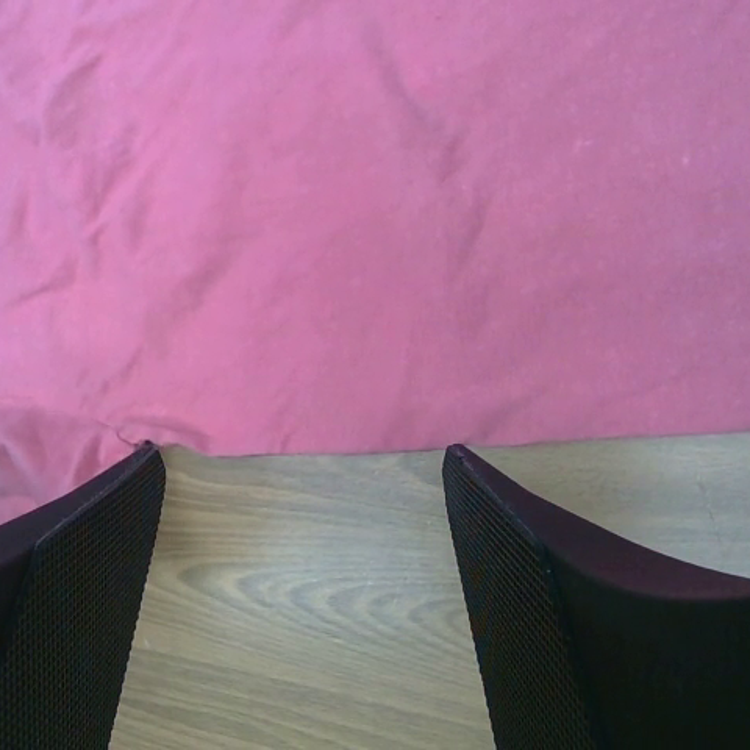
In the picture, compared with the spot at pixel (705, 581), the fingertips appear higher.
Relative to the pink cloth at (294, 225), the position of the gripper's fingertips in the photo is lower.
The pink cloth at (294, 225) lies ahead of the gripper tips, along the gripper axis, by 6.9 inches.
